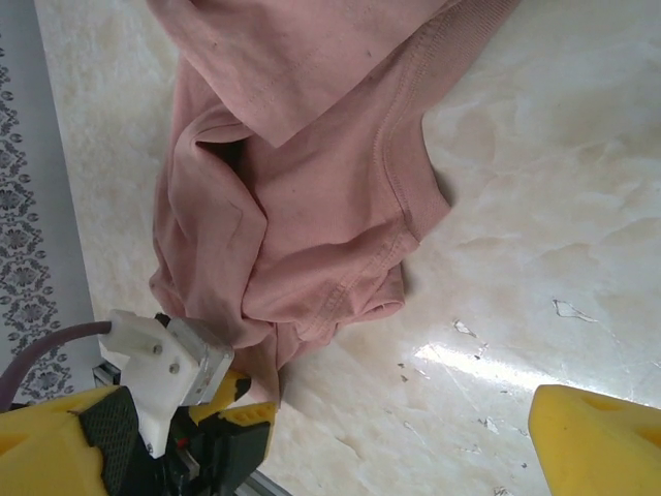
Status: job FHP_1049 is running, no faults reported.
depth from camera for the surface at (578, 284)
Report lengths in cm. 17.3 cm.
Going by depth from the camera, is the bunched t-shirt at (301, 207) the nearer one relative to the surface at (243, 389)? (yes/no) Yes.
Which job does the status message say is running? FHP_1049
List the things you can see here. A pink garment, a marble-patterned surface, yellow gripper fingers, a black, white and yellow device with a cable, and a grey strip with a dark ornate pattern.
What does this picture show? A crumpled pink garment lies on a shiny, cream marble-patterned surface, with black and yellow gripper parts around the lower edge of the view.
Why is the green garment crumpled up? The garment is pink, not green, and the photo doesn't show why it is crumpled.
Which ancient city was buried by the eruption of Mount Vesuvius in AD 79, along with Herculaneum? Pompeii
